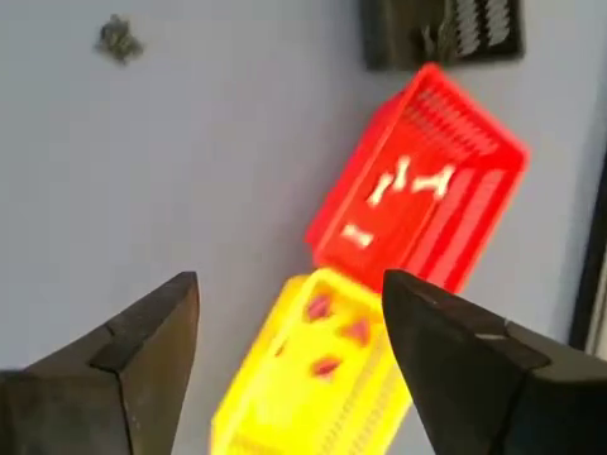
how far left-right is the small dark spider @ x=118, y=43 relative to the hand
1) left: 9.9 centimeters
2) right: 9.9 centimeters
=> 1) left: 9.9 centimeters
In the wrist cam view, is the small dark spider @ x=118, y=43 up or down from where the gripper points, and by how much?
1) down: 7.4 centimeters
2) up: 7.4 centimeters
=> 2) up: 7.4 centimeters
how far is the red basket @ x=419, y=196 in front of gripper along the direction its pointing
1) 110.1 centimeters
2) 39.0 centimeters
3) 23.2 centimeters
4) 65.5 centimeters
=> 3) 23.2 centimeters
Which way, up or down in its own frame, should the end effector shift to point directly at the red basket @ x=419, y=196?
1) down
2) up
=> 1) down
